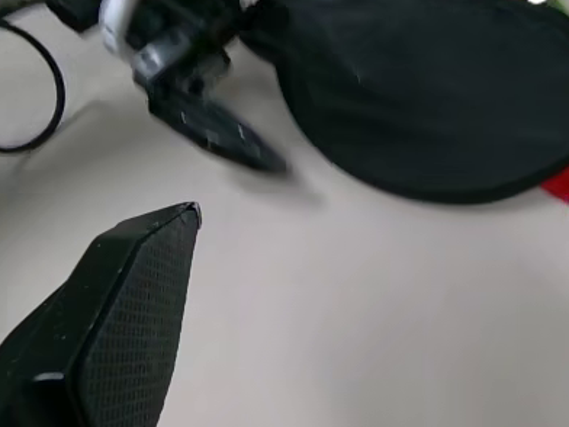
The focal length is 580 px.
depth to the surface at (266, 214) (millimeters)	296
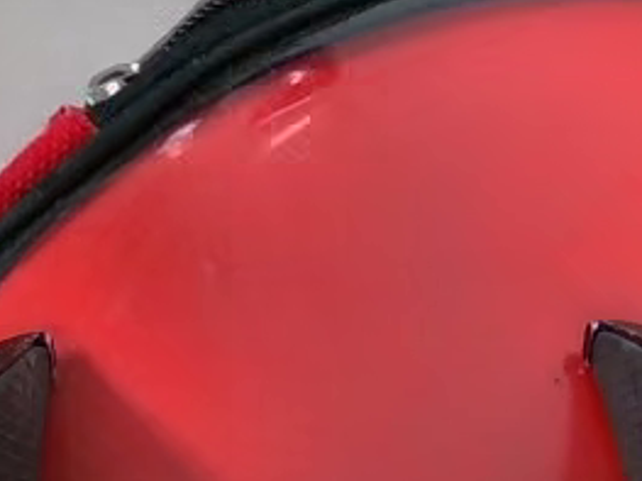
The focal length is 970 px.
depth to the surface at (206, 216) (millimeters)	111
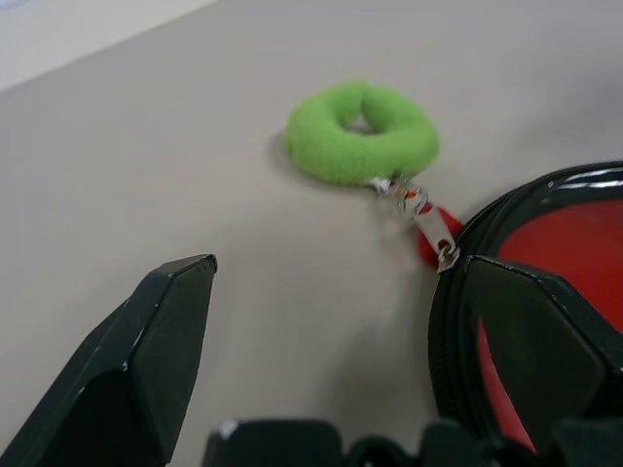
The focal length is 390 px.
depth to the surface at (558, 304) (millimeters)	70
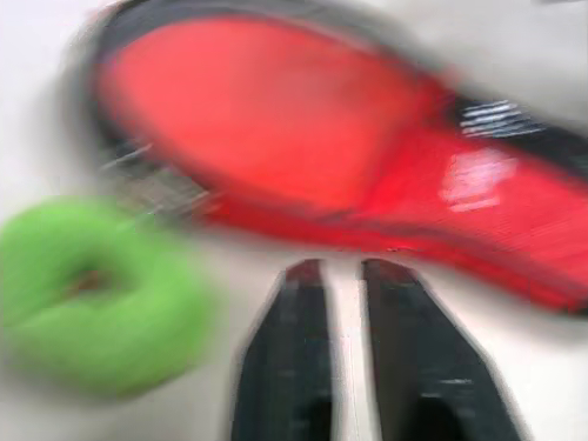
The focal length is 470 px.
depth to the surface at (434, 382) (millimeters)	63
